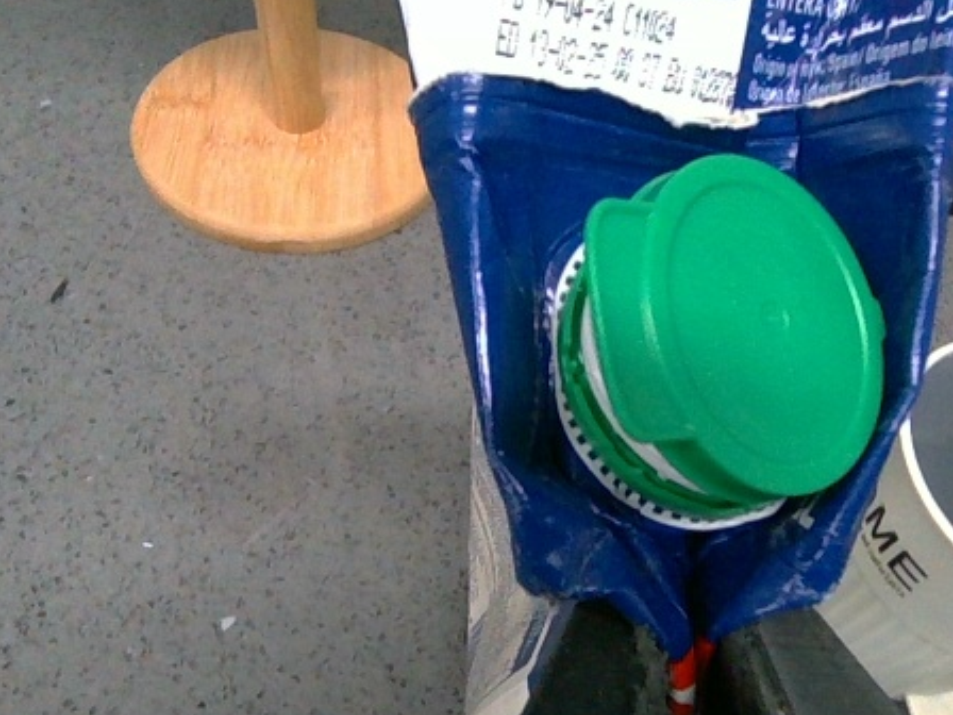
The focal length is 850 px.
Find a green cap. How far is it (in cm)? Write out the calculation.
Pixel: (728, 352)
Endpoints: (665, 176), (803, 492)
Size in the image = sqrt((803 - 665)^2 + (492 - 176)^2) = 345 px
True size ≈ 3.1 cm
Distance from the camera = focal length * true size / size in the image = 850 * 3.1 / 345 = 7.6 cm
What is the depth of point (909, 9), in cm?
8.8
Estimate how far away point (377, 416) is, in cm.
29.8
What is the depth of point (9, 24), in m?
0.375
